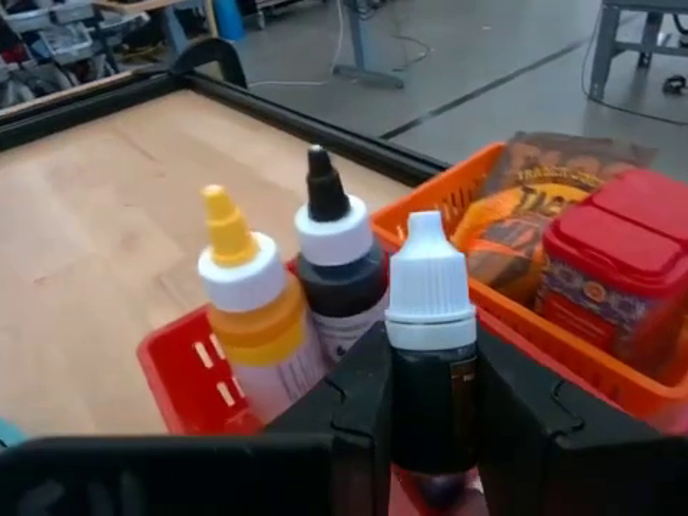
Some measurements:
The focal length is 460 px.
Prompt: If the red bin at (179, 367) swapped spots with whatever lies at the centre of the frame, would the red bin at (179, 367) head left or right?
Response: right

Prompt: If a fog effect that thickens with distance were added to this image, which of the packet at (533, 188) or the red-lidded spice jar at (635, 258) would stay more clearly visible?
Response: the red-lidded spice jar

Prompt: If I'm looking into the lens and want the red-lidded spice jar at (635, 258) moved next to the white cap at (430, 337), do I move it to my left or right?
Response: right

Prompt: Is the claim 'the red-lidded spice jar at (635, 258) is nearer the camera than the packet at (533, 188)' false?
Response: no

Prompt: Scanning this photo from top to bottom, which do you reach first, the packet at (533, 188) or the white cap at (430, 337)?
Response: the packet

